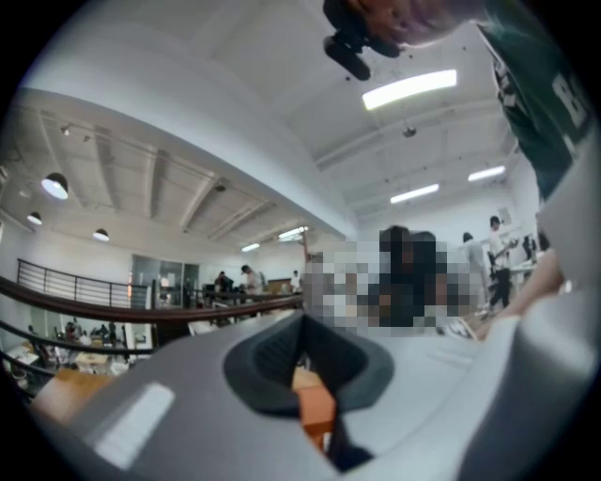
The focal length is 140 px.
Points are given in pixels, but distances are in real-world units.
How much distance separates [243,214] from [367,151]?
3956 millimetres

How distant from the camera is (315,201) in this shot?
2.319m

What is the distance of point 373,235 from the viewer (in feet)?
15.372

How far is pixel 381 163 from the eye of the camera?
9.460 feet

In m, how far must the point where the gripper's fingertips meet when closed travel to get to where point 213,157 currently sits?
1.358

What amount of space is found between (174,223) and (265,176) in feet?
20.128

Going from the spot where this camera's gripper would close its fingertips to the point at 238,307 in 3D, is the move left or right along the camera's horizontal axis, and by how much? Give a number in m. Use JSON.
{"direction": "left", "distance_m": 0.474}

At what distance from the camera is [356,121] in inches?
79.16

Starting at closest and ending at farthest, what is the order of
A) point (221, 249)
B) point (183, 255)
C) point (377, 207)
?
point (377, 207), point (183, 255), point (221, 249)

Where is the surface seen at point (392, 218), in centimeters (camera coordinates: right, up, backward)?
(314.2, 74.8, -441.8)

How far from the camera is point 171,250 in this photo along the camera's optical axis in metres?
4.734

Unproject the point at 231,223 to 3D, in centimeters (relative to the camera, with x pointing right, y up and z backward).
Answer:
(-260.3, 61.9, -489.1)

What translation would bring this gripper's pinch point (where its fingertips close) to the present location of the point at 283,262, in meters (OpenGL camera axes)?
(-0.804, -0.914, -5.794)

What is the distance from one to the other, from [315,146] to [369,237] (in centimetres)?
355.0

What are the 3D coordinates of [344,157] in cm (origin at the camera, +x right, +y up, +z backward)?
(86.3, 168.9, -258.7)

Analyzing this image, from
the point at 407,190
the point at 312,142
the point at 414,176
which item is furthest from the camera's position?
the point at 407,190

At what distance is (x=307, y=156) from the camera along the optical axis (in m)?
2.547

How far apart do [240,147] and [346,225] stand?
3.073 metres

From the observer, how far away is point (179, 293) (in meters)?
5.160

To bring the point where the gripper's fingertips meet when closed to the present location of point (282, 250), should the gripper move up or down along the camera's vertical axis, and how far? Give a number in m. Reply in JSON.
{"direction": "down", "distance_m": 0.406}

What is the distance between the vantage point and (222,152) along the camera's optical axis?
1.029m

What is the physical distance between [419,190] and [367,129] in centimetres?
198.4

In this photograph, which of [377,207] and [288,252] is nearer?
[377,207]

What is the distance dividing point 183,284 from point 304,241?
7.139 metres

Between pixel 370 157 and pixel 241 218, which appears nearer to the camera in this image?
pixel 370 157

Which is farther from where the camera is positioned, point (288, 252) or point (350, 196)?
point (288, 252)

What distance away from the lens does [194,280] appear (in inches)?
214.99
